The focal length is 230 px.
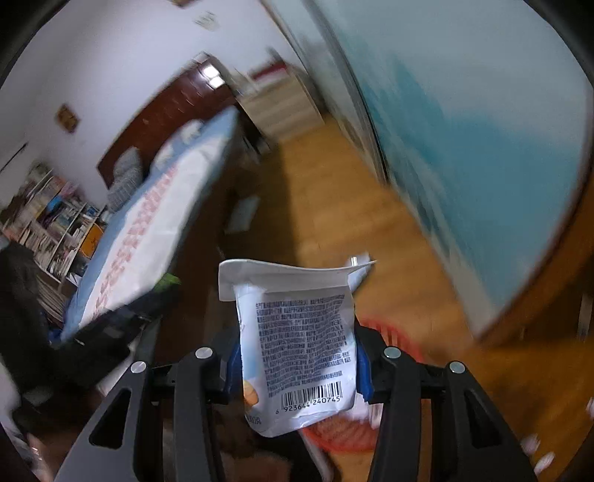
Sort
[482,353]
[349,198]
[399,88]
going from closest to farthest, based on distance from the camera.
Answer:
1. [399,88]
2. [482,353]
3. [349,198]

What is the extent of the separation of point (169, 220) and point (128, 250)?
0.346 metres

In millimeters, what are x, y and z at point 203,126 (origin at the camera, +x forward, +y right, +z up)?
(1499, -750, 1012)

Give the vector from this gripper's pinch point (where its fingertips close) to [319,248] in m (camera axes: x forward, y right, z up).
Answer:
(0.782, 0.084, 0.060)

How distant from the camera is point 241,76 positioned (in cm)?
147.8

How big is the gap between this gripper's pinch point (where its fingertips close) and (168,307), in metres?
0.104

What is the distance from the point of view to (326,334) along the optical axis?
0.322 ft

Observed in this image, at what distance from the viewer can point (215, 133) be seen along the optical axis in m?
1.158

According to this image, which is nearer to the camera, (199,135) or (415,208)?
(415,208)

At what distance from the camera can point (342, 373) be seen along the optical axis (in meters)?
0.090

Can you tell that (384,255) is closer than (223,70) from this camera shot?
Yes

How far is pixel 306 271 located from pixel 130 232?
113.5 centimetres

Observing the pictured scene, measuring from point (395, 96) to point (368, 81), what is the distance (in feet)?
0.509

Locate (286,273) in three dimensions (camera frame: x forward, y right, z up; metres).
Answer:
(0.096, -0.005, -0.008)

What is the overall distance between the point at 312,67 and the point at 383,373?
1479mm

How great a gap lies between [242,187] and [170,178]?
1.906 feet

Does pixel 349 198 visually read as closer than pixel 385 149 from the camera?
No

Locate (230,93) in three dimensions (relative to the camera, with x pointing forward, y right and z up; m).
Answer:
(1.496, -0.560, 1.337)

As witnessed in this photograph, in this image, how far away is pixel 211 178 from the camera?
76.0 cm

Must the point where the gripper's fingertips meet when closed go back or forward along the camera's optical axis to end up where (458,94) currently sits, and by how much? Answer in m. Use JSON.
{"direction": "forward", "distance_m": 0.063}

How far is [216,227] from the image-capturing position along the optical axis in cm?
76.4

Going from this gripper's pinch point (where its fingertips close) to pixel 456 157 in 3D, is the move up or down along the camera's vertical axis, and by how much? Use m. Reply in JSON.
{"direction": "up", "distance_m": 0.203}

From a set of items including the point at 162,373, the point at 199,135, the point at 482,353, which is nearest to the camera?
the point at 162,373

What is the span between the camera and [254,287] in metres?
0.090

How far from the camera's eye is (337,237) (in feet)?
2.951

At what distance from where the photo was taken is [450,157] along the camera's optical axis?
12.46 inches

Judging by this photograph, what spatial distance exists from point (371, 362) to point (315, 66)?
131.6 cm
